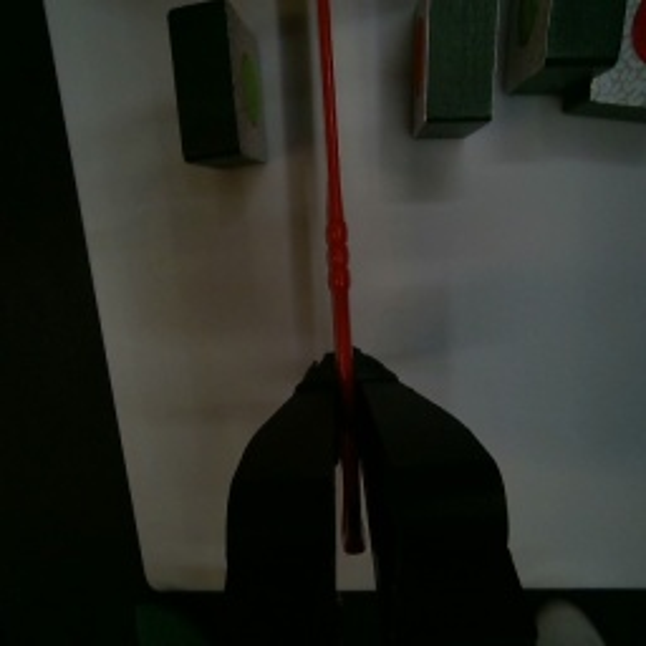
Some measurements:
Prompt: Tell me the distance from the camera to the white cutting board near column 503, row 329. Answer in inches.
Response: around 6.1 inches

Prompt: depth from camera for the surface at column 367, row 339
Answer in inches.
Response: around 6.3 inches

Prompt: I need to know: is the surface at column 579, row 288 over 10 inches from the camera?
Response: no

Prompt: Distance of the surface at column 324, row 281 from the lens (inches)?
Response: around 6.2 inches

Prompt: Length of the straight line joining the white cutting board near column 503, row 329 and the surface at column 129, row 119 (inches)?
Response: around 6.3 inches

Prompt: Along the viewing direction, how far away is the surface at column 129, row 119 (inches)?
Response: around 6.0 inches

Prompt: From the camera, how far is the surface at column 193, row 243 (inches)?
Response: around 6.3 inches

